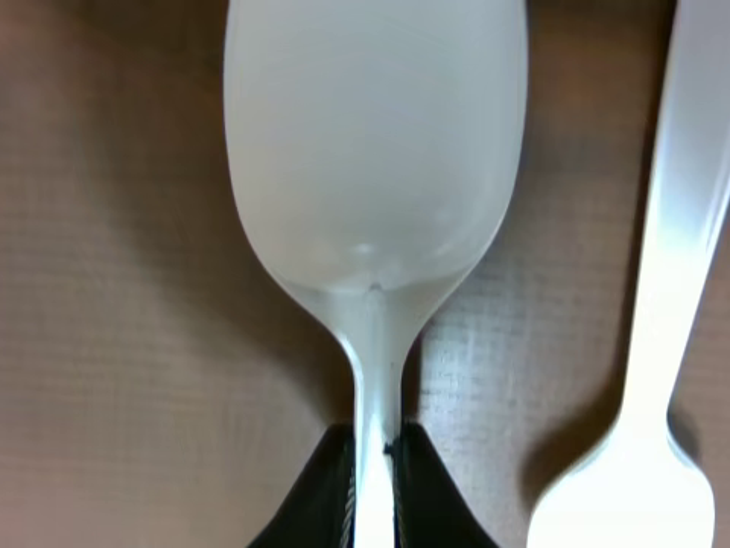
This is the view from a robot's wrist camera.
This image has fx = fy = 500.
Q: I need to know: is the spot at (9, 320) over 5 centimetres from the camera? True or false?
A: true
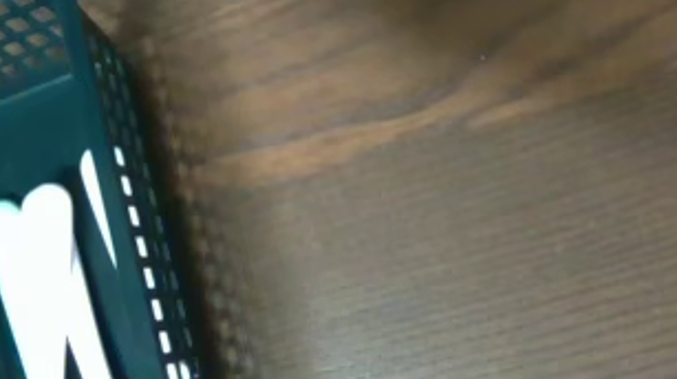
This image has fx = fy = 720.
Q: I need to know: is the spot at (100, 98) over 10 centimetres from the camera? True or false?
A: true
